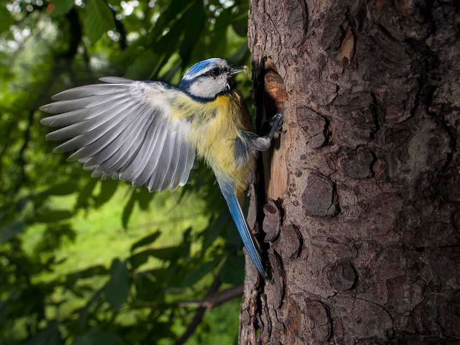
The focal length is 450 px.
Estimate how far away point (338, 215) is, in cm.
40.4
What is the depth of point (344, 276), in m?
0.400
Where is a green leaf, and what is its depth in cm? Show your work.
Position in the image: (118, 284)
Edge pixels: (115, 307), (118, 259)
Size in the image = √((118 - 115)² + (307 - 259)²) = 48 px
Physical size ≈ 8.0 cm
Depth = focal length · physical size / size in the image = 450 · 8.0 / 48 = 75.0 cm
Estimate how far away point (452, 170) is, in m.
0.363
